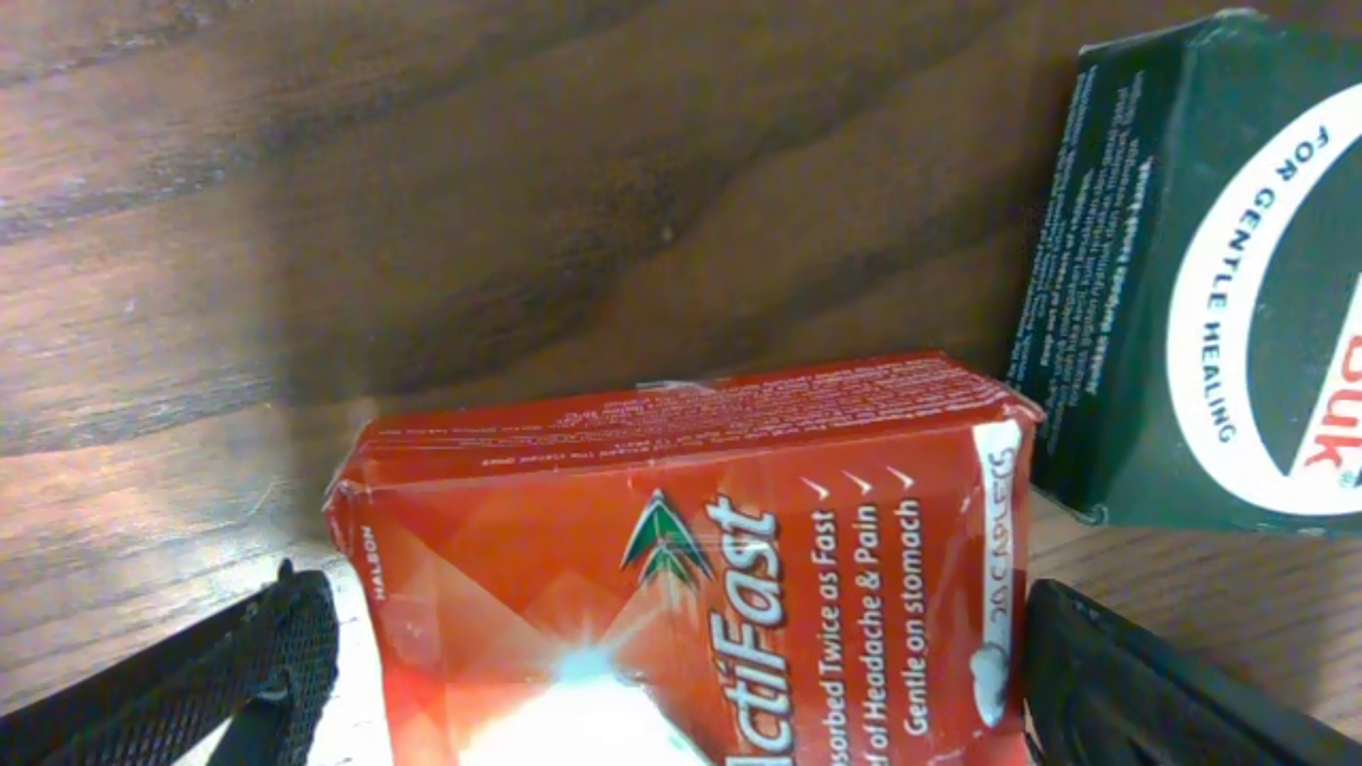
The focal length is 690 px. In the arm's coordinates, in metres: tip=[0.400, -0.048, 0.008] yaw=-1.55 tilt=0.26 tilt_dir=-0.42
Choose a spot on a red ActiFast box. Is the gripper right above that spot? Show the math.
Red ActiFast box: pixel (682, 530)
Spot straight below the gripper: (673, 633)
Offset right in the picture ≈ -0.001 m
Offset up in the picture ≈ 0.020 m
Picture right, in the arm's axes = (cos(yaw), sin(yaw)) = (cos(-1.55), sin(-1.55)) = (0.021, -1.000)
Picture up, in the arm's axes = (-sin(yaw), cos(yaw)) = (1.000, 0.021)
Move = offset right × picture right + offset up × picture up = -0.001 × (0.021, -1.000) + 0.020 × (1.000, 0.021) = (0.020, 0.001) m
Target = tip + move = (0.400, -0.048) + (0.020, 0.001) = (0.420, -0.047) m
Length of the move = √(0.020² + 0.001²) = 0.02002 m
Lined up (within 0.02 m)? 0.02002 ≥ 0.02, so no
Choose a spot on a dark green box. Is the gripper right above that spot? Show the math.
Dark green box: pixel (1214, 277)
Spot straight below the gripper: (673, 633)
Offset right in the picture ≈ 0.064 m
Offset up in the picture ≈ 0.050 m
Picture right, in the arm's axes = (cos(yaw), sin(yaw)) = (cos(-1.55), sin(-1.55)) = (0.021, -1.000)
Picture up, in the arm's axes = (-sin(yaw), cos(yaw)) = (1.000, 0.021)
Move = offset right × picture right + offset up × picture up = 0.064 × (0.021, -1.000) + 0.050 × (1.000, 0.021) = (0.051, -0.063) m
Target = tip + move = (0.400, -0.048) + (0.051, -0.063) = (0.451, -0.111) m
Length of the move = √(0.051² + (-0.063)²) = 0.081 m
Lined up (within 0.02 m)? 0.081 ≥ 0.02, so no
